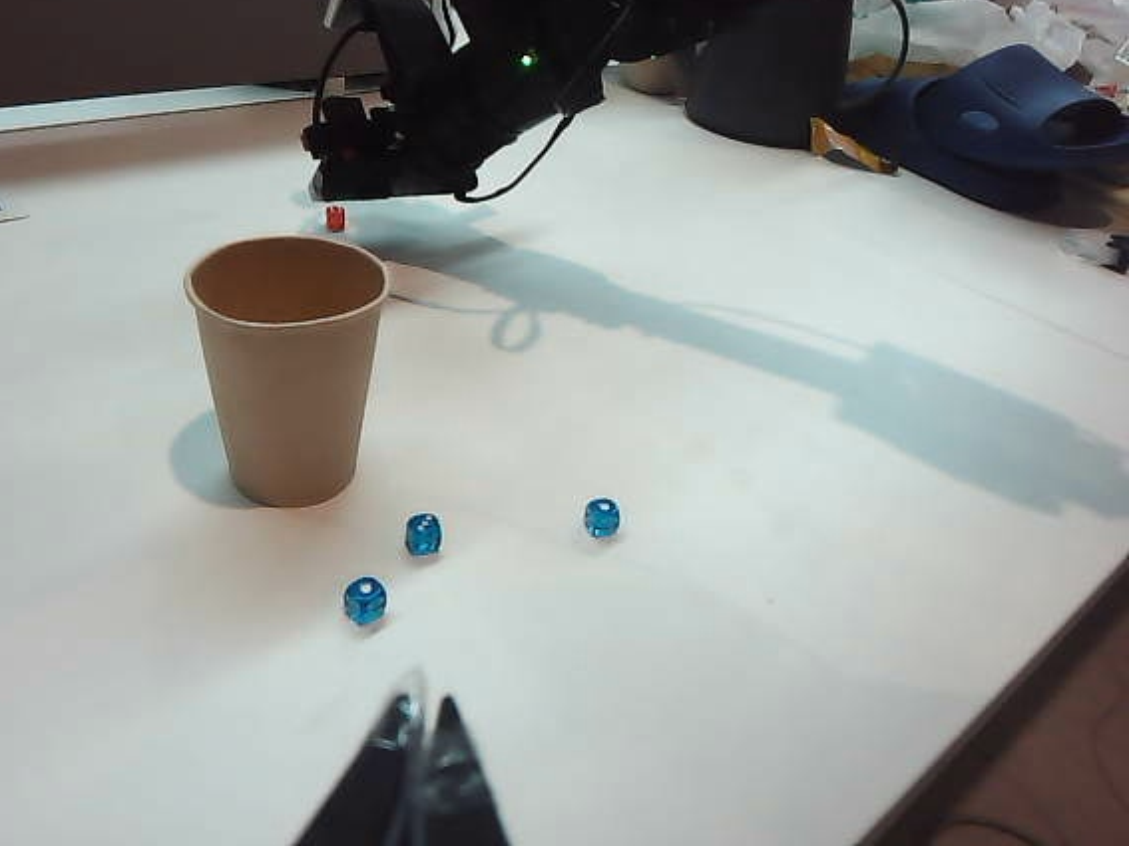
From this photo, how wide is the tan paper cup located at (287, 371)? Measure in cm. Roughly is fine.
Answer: around 6 centimeters
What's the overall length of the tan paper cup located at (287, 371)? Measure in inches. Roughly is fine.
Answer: around 4 inches
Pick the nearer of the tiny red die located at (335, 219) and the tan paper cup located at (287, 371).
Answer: the tan paper cup
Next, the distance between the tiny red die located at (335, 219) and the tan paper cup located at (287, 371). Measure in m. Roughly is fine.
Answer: around 0.30 meters
